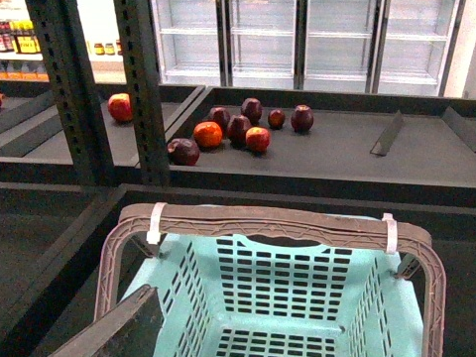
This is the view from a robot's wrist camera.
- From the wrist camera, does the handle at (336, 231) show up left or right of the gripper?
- right
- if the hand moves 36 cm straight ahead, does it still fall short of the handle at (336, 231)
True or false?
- false
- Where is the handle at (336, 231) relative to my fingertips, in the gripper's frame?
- right by 3.6 cm, down by 10.6 cm, forward by 19.7 cm
